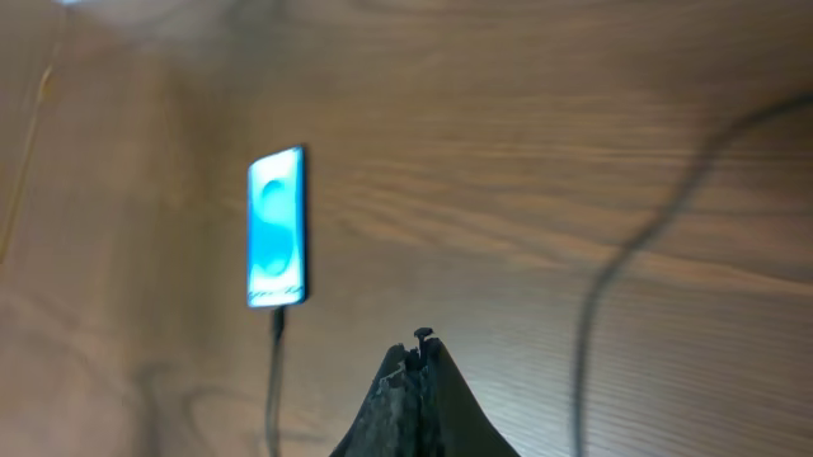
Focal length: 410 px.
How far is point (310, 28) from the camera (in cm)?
44.2
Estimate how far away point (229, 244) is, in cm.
45.5
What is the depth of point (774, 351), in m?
0.227
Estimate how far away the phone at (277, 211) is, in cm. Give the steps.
Actual span ≈ 15.5 cm
Edges: (277, 152), (277, 305)
Apparent span = 305 − 152 = 153 px
Distance = focal length × actual span / apparent span = 410 × 15.5 / 153 = 41.5 cm
